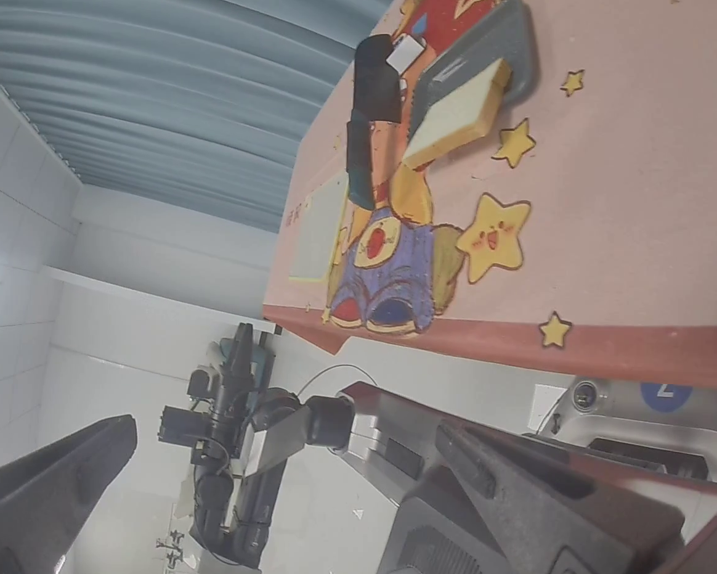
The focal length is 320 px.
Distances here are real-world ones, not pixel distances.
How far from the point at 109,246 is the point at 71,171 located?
1047 mm

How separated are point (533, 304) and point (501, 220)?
0.213 feet

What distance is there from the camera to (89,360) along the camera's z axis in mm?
3074

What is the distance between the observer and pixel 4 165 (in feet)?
4.681

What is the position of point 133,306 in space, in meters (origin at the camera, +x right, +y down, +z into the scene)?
(-2.714, 0.282, 3.280)

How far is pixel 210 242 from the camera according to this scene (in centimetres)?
360.4

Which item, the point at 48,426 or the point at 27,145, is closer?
the point at 27,145

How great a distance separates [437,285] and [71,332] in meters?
4.535

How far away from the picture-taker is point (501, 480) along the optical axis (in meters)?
0.074

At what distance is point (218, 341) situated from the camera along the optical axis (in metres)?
3.720

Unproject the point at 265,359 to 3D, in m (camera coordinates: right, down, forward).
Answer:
(-1.033, 0.829, 3.475)

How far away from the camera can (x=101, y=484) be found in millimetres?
69

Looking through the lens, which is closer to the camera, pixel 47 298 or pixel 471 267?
pixel 471 267

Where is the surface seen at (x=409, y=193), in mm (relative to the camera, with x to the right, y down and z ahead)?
(55, -96, 328)

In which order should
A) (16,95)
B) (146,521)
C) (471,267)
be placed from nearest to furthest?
(471,267) < (16,95) < (146,521)

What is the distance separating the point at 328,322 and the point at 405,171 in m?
0.224

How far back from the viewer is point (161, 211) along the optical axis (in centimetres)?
329.9

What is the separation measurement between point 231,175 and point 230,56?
1370mm

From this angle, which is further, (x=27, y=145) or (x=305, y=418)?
(x=27, y=145)

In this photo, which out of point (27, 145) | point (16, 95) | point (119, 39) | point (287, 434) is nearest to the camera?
point (287, 434)

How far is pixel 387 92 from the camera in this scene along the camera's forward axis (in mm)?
373

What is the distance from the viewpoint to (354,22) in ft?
3.126

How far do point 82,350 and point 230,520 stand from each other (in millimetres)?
4141
